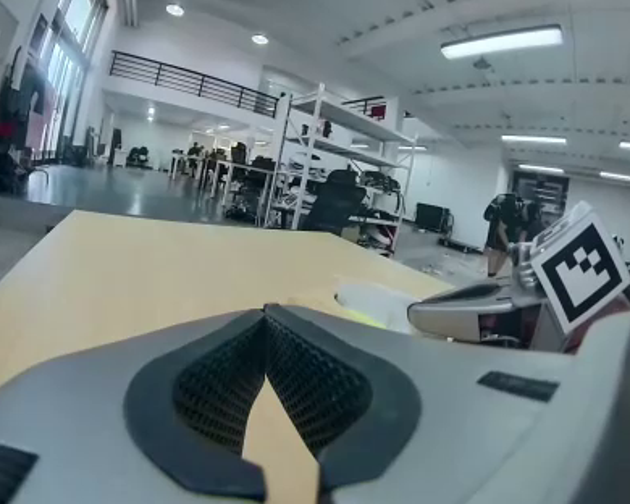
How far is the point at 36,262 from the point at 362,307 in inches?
19.20

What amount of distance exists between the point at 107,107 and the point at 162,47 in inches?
64.34

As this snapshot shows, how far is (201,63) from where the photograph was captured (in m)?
3.33

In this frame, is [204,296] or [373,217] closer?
[204,296]

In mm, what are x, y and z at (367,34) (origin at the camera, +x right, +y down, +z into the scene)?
(738, -2395, 2124)

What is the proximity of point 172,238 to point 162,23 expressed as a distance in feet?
16.77

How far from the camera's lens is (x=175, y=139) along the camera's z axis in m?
4.02

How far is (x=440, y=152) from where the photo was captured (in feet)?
17.90

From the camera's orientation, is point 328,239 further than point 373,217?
No

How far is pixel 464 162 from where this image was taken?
5.28m

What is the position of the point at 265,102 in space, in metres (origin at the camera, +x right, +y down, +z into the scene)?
(-0.929, -3.065, 4.325)

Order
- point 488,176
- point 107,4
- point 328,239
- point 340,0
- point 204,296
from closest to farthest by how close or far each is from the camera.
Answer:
point 204,296, point 328,239, point 340,0, point 107,4, point 488,176

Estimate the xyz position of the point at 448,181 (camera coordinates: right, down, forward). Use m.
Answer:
(3.247, -1.531, 5.554)

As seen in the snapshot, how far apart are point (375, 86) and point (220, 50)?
10.020 ft

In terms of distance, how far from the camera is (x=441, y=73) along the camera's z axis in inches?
107.95

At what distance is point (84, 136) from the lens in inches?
118.73

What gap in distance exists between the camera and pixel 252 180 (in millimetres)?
4358

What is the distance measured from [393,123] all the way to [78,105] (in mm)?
5908

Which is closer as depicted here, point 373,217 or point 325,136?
point 325,136

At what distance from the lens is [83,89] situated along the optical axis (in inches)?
104.22

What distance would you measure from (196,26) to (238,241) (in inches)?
199.02

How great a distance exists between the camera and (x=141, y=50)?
2.68 meters

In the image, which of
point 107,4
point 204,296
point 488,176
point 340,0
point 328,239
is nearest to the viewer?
point 204,296
